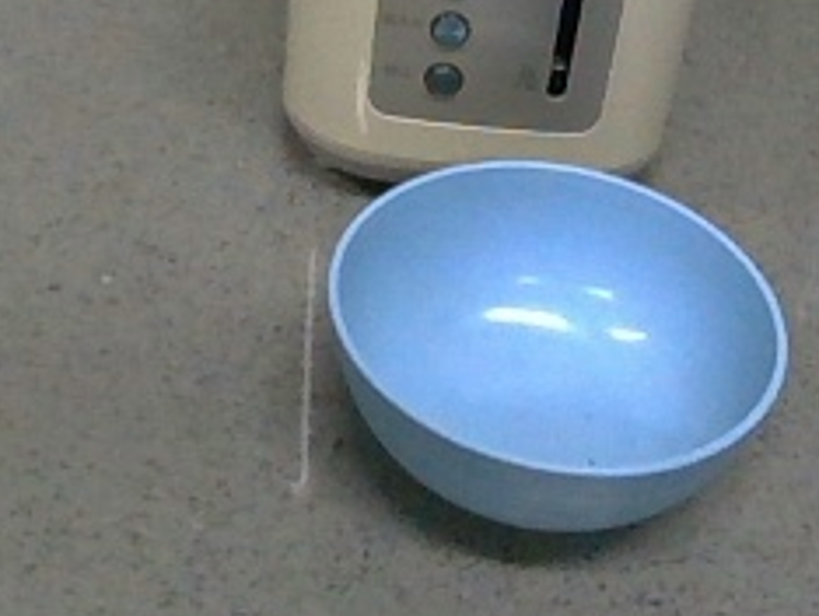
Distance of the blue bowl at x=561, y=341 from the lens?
46.7 centimeters
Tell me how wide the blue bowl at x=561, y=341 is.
12.9 centimeters
